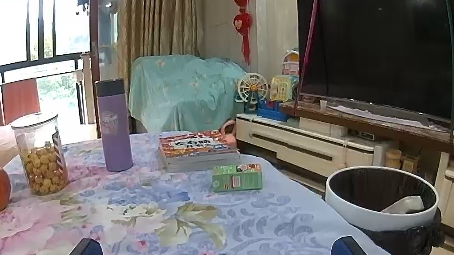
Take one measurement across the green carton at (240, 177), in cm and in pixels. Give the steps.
Real size ≈ 8.3 cm
Opposite edges: (212, 179), (262, 176)
Apparent size = √((262 - 212)² + (179 - 176)²) = 50 px
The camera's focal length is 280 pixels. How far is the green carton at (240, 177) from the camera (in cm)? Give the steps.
Distance from the camera = focal length · real size / apparent size = 280 · 8.3 / 50 = 46.5 cm
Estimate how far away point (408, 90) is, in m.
1.166
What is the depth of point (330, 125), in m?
1.471
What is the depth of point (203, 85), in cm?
210.5
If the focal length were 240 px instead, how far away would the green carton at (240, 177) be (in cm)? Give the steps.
Distance from the camera = focal length · real size / apparent size = 240 · 8.3 / 50 = 39.8 cm
